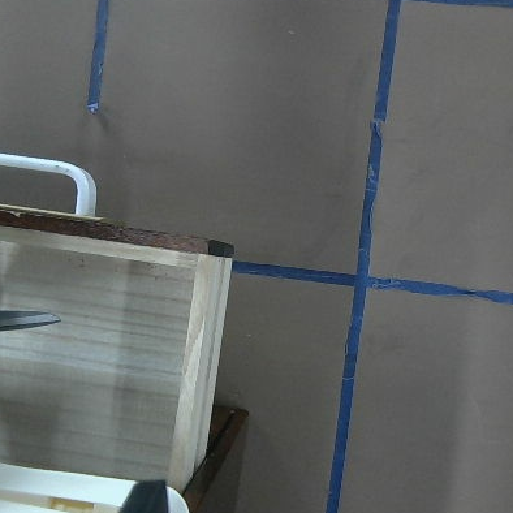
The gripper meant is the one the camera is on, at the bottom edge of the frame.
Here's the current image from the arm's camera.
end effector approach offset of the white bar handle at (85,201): 21.4 cm.
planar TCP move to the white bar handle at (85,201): 14.5 cm left and 8.2 cm up.
